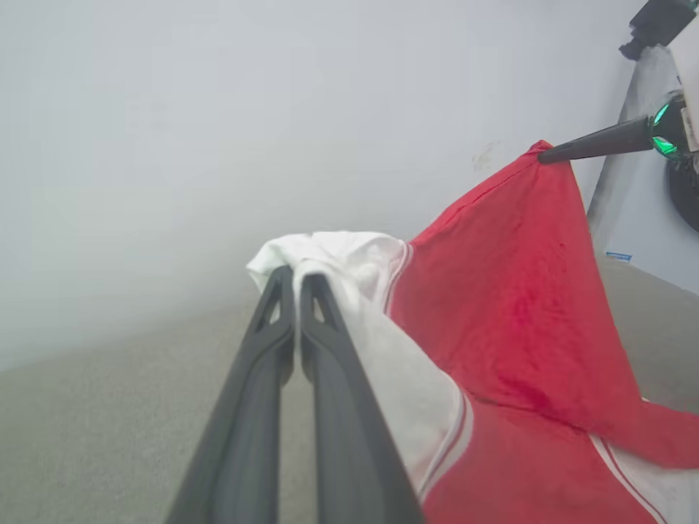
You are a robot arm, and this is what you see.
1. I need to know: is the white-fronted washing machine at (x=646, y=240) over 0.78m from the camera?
Yes.
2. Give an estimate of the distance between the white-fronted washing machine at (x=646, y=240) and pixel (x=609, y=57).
0.527m.
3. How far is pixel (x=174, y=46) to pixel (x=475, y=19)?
0.568m.
